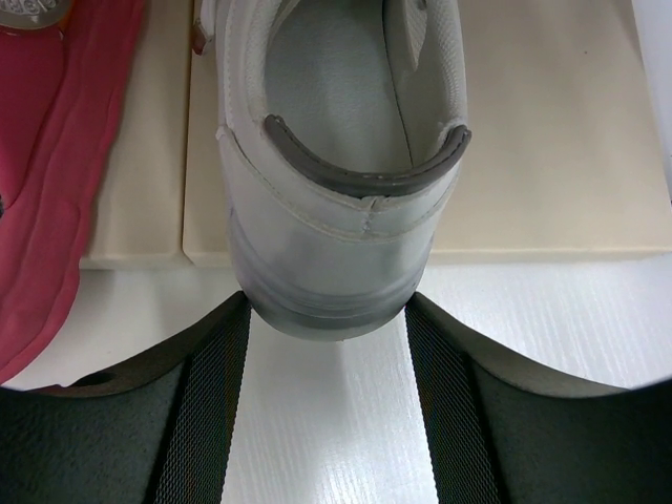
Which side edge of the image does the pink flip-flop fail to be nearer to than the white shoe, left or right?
right
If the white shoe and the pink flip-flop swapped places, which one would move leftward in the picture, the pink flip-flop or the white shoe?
the white shoe
